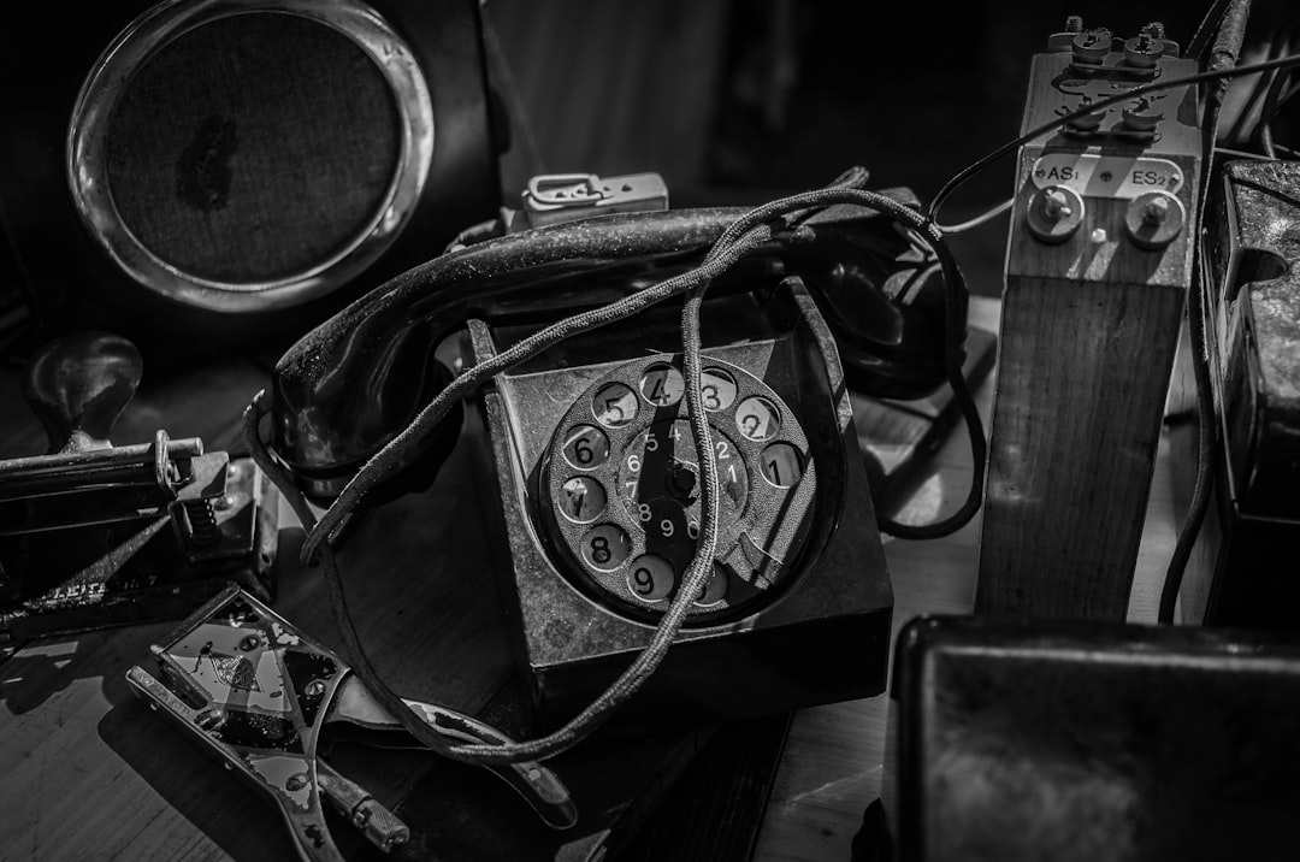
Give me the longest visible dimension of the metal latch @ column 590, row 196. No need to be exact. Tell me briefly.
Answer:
A ruler laid along the metal latch @ column 590, row 196 would read about 0.06 m.
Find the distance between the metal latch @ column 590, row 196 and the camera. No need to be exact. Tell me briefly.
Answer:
Looking through the camera, the metal latch @ column 590, row 196 is about 0.74 m away.
